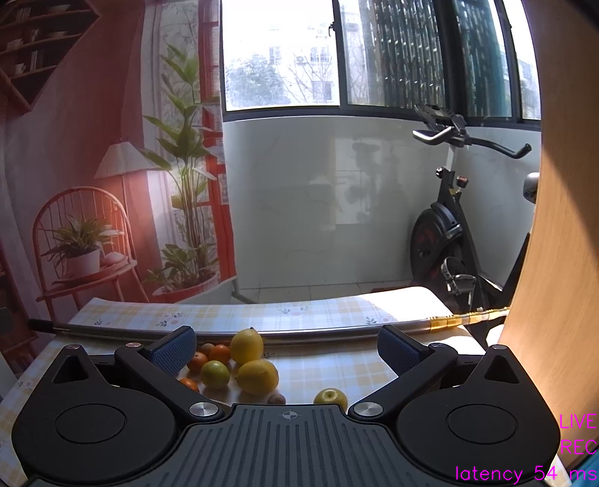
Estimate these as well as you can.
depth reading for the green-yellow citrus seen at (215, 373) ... 0.384 m
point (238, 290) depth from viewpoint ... 1.472 m
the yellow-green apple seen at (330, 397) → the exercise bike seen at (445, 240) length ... 0.985 m
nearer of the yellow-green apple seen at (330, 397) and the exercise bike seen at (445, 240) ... the yellow-green apple
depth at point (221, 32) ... 1.006 m
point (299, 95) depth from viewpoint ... 1.366 m
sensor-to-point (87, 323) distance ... 0.546 m
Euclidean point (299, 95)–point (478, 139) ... 0.966 m
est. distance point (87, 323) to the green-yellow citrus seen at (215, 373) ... 0.417 m
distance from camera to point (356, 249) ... 1.594 m
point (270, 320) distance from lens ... 0.572 m
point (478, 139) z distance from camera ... 0.925 m
